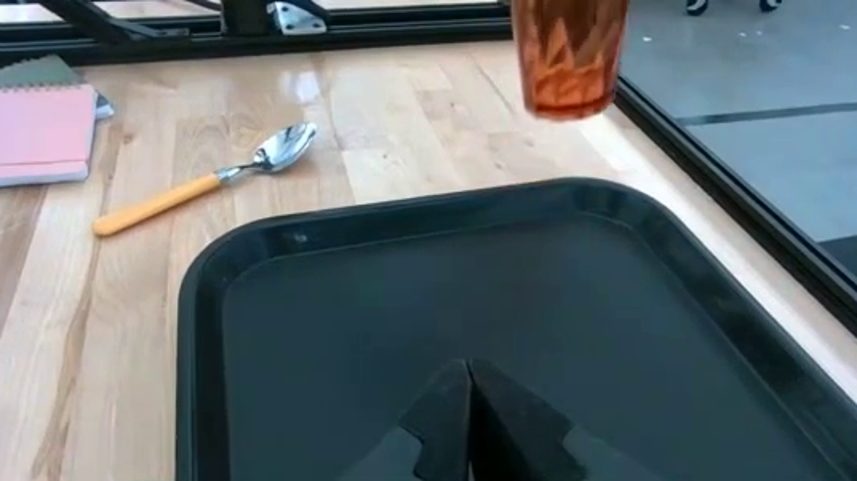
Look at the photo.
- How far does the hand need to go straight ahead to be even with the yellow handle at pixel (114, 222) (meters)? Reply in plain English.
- The gripper's remaining advance to be level with the yellow handle at pixel (114, 222) is 0.266 meters.
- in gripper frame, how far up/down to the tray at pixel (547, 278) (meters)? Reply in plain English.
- The up/down offset of the tray at pixel (547, 278) from the tool axis, in the gripper frame, is 0.064 meters down.
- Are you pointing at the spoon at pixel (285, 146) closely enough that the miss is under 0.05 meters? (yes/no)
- No
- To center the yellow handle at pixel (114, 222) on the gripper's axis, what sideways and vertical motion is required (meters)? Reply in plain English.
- To line the gripper up with the yellow handle at pixel (114, 222) in its own frame, it should move 0.227 meters left and 0.028 meters down.
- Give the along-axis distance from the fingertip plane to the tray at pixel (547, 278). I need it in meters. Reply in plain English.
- The axial distance from the jaws to the tray at pixel (547, 278) is 0.249 meters.
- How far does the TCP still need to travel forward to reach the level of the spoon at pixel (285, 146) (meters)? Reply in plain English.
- Measured along the approach axis, the fingertips are short of the spoon at pixel (285, 146) by 0.351 meters.
